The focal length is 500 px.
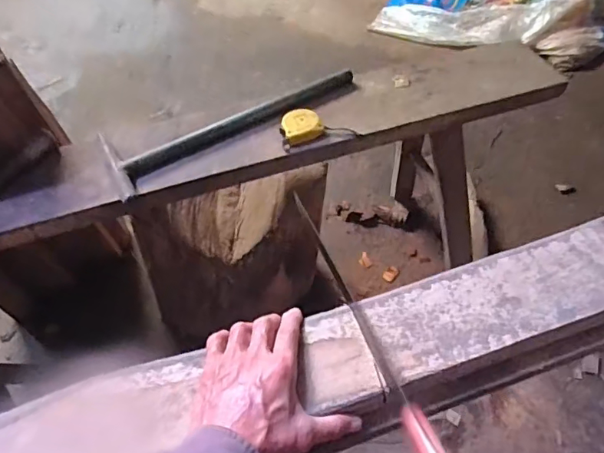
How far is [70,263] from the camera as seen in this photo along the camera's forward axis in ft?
3.854

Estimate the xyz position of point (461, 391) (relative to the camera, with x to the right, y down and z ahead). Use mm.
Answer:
(157, 163, 491)

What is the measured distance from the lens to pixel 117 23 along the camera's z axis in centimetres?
207.5

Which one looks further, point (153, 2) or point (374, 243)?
point (153, 2)

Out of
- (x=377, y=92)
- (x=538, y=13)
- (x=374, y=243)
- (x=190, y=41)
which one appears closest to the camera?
(x=377, y=92)

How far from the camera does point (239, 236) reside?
0.899 metres

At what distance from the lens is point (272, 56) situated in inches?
73.78

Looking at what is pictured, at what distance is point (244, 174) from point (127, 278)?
688 millimetres

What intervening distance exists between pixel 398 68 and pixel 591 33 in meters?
1.116

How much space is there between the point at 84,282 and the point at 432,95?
0.912 m

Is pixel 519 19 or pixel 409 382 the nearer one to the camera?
pixel 409 382

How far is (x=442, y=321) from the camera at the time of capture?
50.3 cm

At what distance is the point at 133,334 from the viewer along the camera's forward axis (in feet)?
4.303

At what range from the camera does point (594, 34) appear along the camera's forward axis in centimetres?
160.1

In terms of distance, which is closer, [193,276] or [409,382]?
[409,382]

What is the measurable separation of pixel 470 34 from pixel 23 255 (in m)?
1.481

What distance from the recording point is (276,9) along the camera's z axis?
208.7cm

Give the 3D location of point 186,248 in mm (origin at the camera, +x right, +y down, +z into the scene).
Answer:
(-193, 37, 836)

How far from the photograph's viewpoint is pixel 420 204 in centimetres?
130.4

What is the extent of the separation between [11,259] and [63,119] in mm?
786

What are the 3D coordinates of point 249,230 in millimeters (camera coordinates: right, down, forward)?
(-94, 8, 890)

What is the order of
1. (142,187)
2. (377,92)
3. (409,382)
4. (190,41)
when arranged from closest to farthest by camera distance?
1. (409,382)
2. (142,187)
3. (377,92)
4. (190,41)

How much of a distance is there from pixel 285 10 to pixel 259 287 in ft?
4.953
